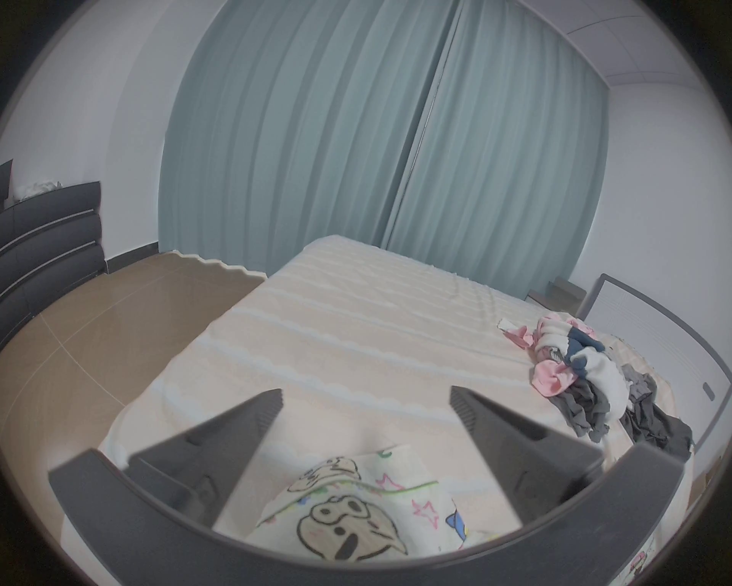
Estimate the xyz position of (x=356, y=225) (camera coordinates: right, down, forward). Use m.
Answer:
(-0.054, -0.390, 1.114)

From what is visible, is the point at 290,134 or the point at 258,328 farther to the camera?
the point at 290,134

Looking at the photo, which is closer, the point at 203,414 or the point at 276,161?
the point at 203,414

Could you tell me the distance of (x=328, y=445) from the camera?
0.138m

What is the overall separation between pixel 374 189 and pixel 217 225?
1048mm

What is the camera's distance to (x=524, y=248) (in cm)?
118.6

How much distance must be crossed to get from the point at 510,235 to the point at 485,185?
0.395m

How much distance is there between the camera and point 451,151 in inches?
36.15

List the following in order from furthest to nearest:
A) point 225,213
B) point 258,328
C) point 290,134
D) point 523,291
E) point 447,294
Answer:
1. point 523,291
2. point 225,213
3. point 290,134
4. point 447,294
5. point 258,328

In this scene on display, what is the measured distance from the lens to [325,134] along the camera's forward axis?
0.888m

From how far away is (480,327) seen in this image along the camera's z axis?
1.454 feet

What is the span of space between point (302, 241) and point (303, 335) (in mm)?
1017

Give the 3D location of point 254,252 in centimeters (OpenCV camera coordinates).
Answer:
(-73.2, -26.4, 118.3)

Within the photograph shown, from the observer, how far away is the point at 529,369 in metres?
0.320

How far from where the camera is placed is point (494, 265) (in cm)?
124.2

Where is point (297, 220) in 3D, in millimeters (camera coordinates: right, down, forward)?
(-406, -428, 1100)

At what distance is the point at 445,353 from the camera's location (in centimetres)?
30.4

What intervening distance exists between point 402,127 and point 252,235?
109.8 cm

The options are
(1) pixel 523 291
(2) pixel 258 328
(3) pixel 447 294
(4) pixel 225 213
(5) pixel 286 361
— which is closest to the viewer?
(5) pixel 286 361

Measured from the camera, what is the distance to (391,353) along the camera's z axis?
27.3 cm

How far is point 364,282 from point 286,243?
0.874 meters

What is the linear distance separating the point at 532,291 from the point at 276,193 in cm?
205.5

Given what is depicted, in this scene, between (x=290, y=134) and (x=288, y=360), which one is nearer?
(x=288, y=360)
